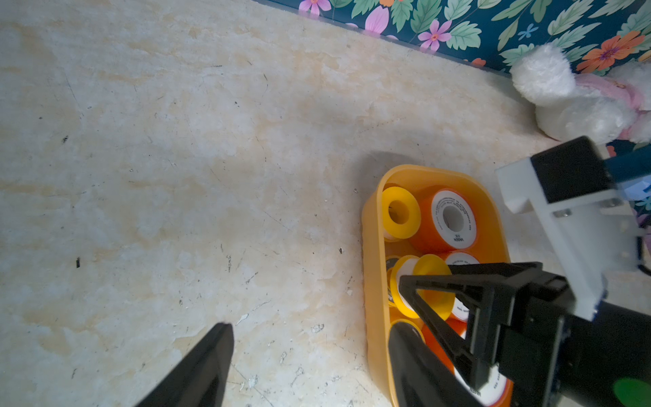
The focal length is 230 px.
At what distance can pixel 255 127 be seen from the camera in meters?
0.302

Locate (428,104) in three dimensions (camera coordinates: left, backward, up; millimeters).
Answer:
(-197, -399, 164)

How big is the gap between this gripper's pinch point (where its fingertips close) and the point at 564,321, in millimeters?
128

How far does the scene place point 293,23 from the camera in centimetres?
38.0

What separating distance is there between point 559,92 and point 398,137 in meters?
0.301

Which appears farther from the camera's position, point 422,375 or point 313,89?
point 313,89

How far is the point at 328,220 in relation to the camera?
0.943 ft

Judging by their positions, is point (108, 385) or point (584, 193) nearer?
point (584, 193)

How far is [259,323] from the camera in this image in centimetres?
23.6

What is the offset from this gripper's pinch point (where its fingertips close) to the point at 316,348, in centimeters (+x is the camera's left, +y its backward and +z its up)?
(0.1, -14.6, -9.4)

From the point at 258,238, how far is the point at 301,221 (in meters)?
0.054

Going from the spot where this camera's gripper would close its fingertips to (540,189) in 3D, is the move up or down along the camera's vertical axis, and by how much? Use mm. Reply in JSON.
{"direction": "up", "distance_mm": 58}

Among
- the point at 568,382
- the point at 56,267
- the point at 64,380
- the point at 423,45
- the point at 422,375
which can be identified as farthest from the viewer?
the point at 423,45

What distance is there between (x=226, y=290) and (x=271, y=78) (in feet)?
0.904

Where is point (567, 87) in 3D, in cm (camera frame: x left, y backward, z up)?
(-42.5, -38.4, 18.4)

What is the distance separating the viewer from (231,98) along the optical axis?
307 millimetres

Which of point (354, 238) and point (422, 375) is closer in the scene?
point (422, 375)

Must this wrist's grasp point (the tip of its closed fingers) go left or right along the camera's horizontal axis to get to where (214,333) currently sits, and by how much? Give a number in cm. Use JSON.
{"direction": "left", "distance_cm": 3.8}

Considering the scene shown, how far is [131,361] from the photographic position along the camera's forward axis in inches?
7.98

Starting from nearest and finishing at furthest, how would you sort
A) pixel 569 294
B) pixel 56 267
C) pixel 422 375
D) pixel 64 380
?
pixel 422 375
pixel 569 294
pixel 64 380
pixel 56 267

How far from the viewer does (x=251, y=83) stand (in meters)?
0.322

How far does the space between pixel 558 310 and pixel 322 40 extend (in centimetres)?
42.5

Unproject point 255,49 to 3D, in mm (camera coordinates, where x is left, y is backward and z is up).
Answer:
(92, -343, 219)

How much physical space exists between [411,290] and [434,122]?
30.9 cm

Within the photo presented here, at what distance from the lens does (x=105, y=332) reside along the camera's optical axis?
0.204 meters

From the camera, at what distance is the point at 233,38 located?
13.35 inches

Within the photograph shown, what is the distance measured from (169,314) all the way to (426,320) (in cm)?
22.9
